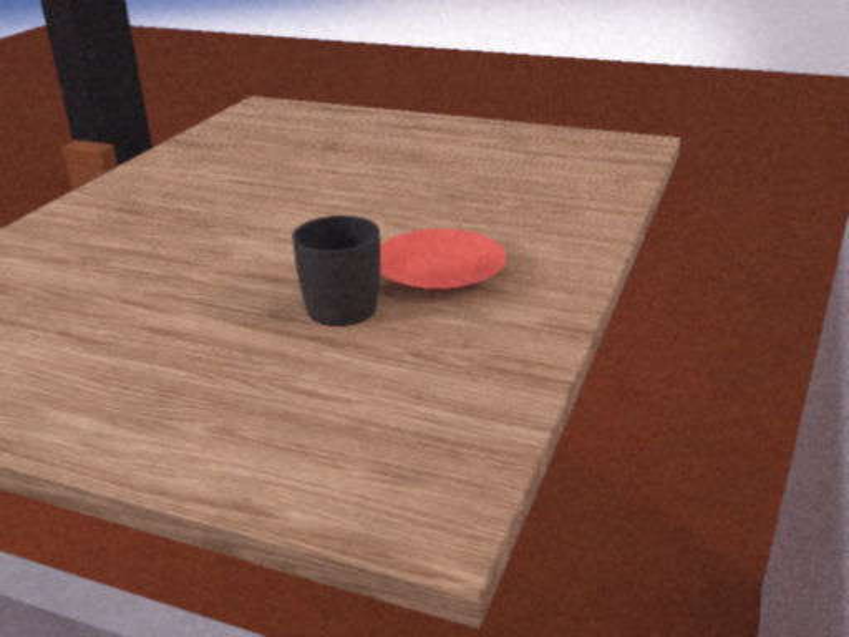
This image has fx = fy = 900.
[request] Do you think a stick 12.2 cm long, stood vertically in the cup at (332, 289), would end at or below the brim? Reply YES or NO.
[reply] NO
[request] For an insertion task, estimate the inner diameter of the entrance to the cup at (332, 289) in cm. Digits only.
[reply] 7.9
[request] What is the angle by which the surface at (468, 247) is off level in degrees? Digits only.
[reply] 26
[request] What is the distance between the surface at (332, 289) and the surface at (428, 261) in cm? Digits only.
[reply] 17.3
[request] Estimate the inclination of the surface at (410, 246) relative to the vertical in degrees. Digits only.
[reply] 63
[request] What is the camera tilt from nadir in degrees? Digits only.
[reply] 60
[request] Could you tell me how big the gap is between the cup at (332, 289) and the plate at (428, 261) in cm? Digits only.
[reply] 1.7
